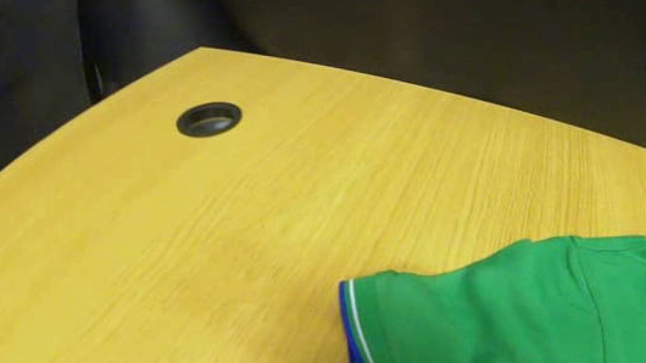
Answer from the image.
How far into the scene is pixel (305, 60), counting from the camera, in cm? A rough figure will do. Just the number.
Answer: 35
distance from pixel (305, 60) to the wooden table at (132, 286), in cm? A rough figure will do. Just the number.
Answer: 27
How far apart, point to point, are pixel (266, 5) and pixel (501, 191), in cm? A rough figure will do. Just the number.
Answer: 27
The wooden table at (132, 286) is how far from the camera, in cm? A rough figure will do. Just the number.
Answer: 19
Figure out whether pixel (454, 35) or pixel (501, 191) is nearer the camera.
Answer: pixel (501, 191)
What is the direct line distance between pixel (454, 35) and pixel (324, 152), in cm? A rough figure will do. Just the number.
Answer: 15
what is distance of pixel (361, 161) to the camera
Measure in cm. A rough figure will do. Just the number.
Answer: 26
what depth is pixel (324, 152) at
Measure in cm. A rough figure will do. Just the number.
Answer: 27
